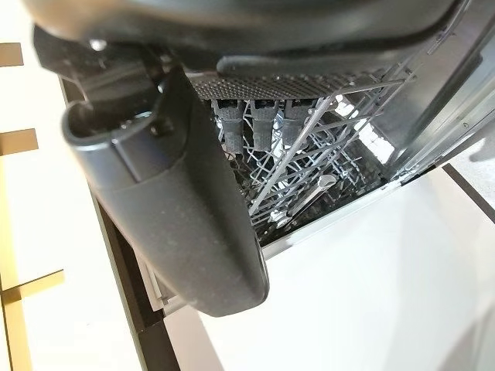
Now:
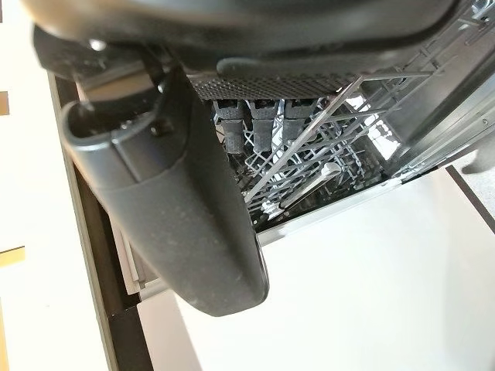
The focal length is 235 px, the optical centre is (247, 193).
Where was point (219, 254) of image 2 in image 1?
on the gripper
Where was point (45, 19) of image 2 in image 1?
on the gripper
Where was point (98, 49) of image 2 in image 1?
on the gripper
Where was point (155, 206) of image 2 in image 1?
on the gripper
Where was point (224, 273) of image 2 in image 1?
on the gripper
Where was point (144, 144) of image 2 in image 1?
on the gripper
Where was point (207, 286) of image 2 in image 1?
on the gripper
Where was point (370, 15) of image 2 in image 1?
on the gripper
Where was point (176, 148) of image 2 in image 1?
on the gripper
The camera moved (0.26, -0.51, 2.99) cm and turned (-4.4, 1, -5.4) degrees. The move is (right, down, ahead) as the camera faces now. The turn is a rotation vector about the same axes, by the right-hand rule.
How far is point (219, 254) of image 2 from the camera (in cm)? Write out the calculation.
In image 1: it moves with the camera, so can't triangulate
Depth ≈ 6.5 cm
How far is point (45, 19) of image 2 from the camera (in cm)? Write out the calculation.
In image 1: it moves with the camera, so can't triangulate
Depth ≈ 4.2 cm
